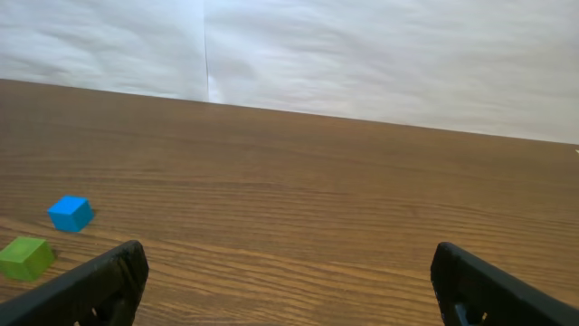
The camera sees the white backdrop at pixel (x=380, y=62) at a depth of 566 mm.
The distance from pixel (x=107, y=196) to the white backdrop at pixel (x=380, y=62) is 508 mm.
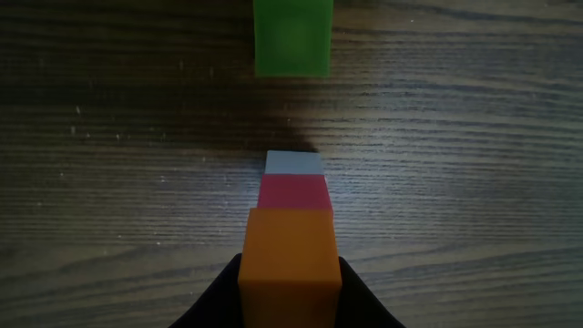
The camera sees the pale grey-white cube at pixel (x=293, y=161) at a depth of 134 mm.
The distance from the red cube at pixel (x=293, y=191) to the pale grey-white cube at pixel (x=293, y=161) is 24 mm.
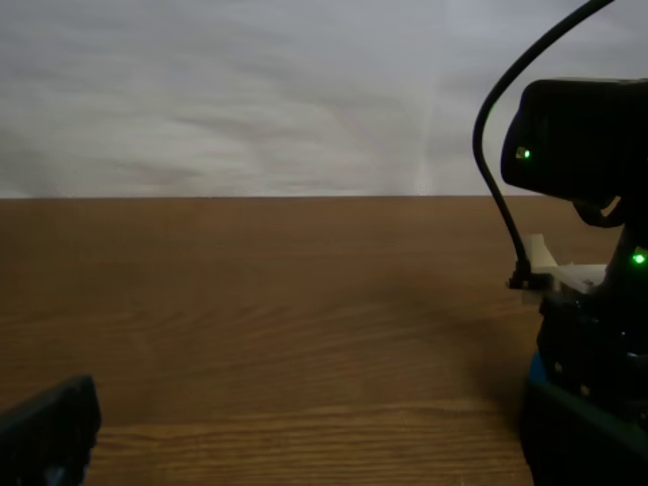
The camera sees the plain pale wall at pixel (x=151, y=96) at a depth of 553 mm.
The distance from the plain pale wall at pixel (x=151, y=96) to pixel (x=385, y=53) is 309 mm.
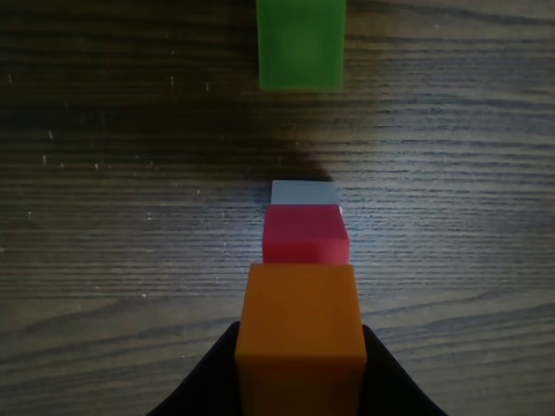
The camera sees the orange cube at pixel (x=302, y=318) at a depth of 83 mm.
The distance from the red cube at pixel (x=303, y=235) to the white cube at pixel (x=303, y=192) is 34 mm.
